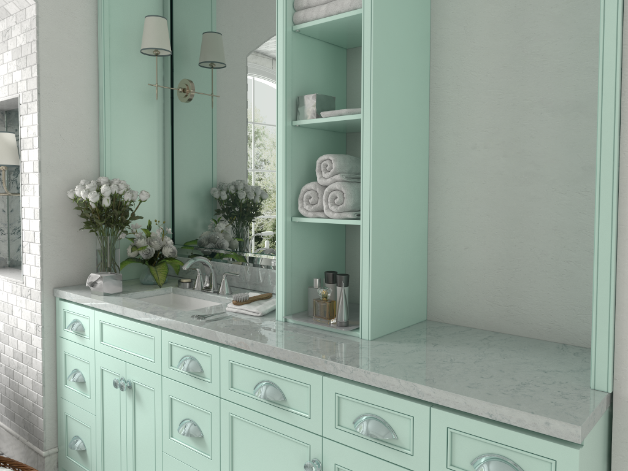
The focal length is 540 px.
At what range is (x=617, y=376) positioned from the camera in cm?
154

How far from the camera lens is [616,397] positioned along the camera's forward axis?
5.07ft

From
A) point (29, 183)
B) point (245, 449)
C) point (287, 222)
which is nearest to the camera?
point (245, 449)

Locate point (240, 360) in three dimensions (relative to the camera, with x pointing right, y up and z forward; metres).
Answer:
(-0.29, -0.58, 2.12)

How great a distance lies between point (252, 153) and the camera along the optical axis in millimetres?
3072

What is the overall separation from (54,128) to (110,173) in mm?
395

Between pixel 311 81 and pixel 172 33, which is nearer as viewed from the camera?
pixel 311 81

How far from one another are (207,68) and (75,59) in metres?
0.76

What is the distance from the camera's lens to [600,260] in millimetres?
1543

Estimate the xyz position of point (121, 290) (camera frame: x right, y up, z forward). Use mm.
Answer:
(-1060, -429, 2996)

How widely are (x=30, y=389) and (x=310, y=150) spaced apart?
2253 millimetres

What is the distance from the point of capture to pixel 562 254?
2.03 m

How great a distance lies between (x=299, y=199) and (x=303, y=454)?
997 mm

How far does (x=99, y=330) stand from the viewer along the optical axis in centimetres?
281

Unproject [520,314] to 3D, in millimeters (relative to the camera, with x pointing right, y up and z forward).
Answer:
(809, -399, 2131)

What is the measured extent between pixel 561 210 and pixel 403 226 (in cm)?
59

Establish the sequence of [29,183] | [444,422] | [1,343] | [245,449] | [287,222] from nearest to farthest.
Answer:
[444,422] → [245,449] → [287,222] → [29,183] → [1,343]

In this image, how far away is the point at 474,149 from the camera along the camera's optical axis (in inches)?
88.0

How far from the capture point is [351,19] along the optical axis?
2173 mm

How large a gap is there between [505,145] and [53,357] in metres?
2.70

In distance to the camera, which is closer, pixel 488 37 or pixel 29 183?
pixel 488 37

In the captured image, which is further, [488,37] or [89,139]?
[89,139]

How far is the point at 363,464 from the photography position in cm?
175
